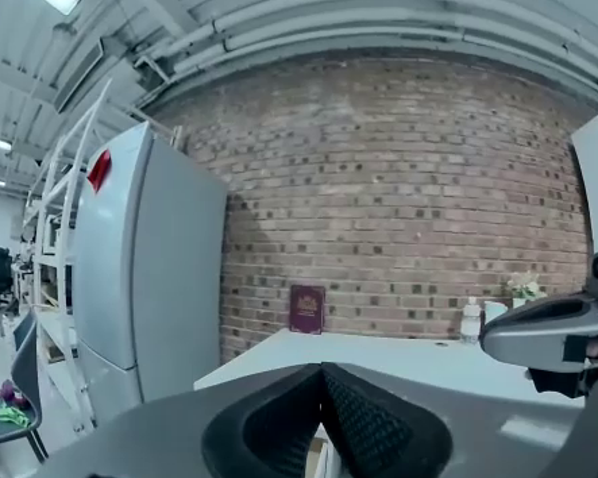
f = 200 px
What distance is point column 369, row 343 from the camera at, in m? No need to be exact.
0.75 meters
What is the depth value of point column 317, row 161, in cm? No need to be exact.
105 centimeters
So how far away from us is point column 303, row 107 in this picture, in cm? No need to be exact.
113 centimeters
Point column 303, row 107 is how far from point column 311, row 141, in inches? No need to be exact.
10 inches
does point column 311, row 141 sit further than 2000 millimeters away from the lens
No
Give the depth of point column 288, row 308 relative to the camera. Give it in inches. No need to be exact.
39 inches
